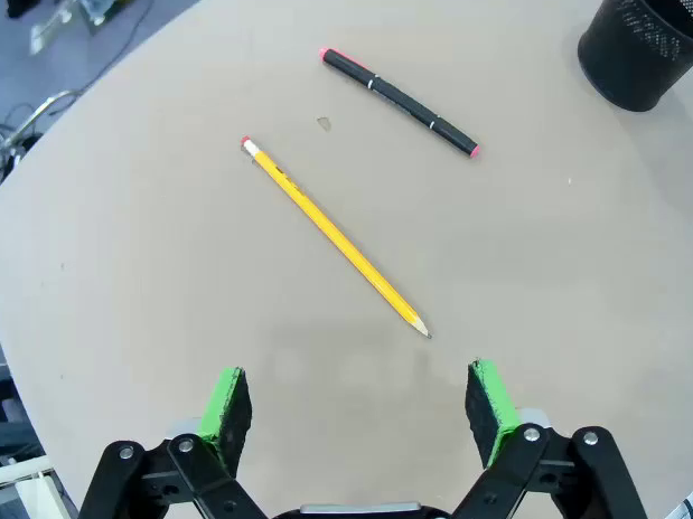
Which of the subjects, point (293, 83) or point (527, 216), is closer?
point (527, 216)

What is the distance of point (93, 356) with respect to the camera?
0.899ft

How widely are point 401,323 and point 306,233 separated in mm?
84

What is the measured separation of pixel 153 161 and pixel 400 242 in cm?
19.8

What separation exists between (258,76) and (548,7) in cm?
24.3

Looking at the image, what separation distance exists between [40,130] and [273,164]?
1.842m

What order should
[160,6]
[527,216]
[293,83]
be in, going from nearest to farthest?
1. [527,216]
2. [293,83]
3. [160,6]

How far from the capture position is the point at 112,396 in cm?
26.8

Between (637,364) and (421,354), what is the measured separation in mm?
153

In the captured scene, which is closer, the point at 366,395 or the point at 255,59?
the point at 366,395

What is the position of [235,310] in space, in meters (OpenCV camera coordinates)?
(-0.074, 0.034, 0.261)

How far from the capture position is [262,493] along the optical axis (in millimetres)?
244

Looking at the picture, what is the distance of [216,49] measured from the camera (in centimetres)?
29.1

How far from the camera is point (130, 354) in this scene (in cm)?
26.9

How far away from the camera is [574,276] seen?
233 millimetres

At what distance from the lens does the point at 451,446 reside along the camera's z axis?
0.231 metres

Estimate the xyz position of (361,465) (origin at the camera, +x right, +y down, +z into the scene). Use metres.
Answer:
(0.009, 0.132, 0.237)

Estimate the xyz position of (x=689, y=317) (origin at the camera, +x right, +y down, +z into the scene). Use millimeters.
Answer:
(247, 41, 214)

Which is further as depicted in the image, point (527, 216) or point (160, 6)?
point (160, 6)

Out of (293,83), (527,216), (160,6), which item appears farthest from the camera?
(160,6)

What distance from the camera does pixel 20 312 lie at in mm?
292

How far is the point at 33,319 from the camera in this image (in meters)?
0.288

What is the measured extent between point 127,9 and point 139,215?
6.210 feet
